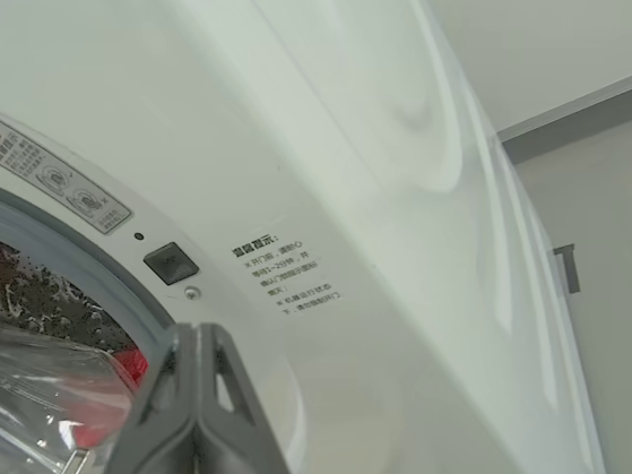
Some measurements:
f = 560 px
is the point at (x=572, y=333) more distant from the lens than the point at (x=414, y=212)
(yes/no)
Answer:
Yes.
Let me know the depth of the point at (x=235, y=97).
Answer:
189 millimetres.
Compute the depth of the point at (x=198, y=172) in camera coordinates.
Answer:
205 millimetres.
